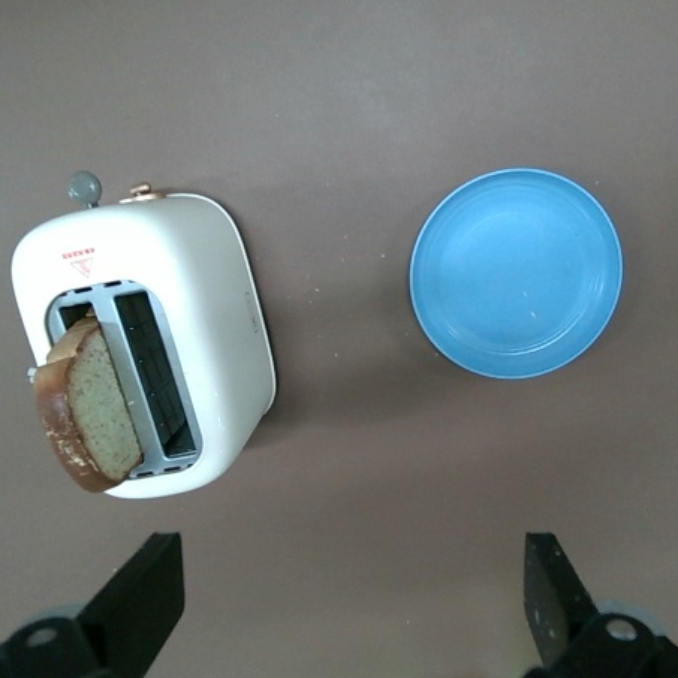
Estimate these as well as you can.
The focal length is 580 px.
[request] What's the actual width across the blue plate at (515, 262)? Reply in plain English.
[reply] Around 0.197 metres, I'd say.
[request] Guess how far the blue plate at (515, 262) is from the lens. Reply in plain English.
[reply] I'd estimate 0.551 metres.
[request] Where along the depth axis is the toaster at (153, 262), counting from the camera? Reply in plain English.
[reply] Approximately 0.401 metres.
